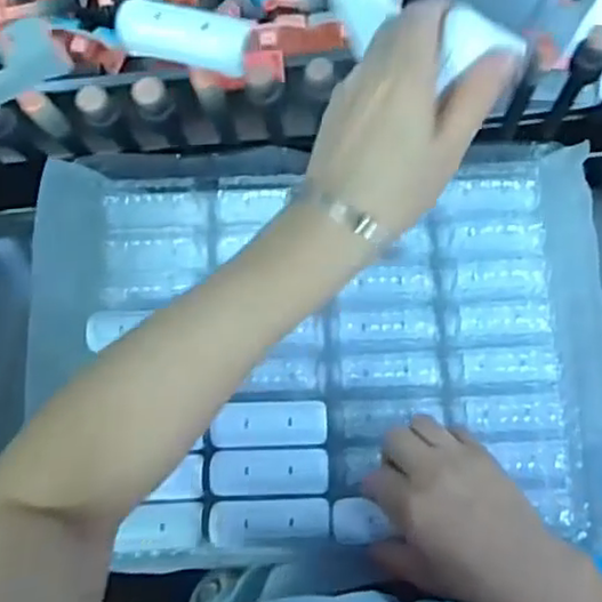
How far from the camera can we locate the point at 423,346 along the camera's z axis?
52.8cm

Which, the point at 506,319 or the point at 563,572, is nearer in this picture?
the point at 563,572

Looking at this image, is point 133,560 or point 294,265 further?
point 133,560

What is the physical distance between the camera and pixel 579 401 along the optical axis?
50.5 cm

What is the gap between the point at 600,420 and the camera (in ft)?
1.63

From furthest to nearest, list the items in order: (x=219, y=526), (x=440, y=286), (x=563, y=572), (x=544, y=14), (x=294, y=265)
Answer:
(x=544, y=14) → (x=440, y=286) → (x=219, y=526) → (x=563, y=572) → (x=294, y=265)

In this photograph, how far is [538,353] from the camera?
0.51 m

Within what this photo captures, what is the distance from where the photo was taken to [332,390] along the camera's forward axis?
525 millimetres

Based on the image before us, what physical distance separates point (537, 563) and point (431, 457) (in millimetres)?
80

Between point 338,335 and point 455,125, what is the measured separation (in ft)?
0.73

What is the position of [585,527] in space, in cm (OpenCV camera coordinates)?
(18.7, 14.9, 48.7)

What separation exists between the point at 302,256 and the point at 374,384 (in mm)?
184

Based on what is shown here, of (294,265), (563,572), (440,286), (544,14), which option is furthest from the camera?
(544,14)

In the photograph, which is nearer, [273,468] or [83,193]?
[273,468]

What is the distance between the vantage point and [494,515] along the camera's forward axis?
0.41 meters

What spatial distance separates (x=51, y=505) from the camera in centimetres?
35.8

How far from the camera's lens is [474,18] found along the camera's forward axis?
1.139 ft

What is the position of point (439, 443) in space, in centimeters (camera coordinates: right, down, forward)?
(8.1, 8.4, 43.9)

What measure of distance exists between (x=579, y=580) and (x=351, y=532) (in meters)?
0.14

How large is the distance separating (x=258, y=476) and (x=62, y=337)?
0.17 m

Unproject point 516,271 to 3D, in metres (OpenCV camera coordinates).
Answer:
(0.154, -0.021, 0.531)

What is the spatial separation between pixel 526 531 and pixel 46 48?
1.301ft

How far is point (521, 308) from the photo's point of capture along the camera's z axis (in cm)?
52.4
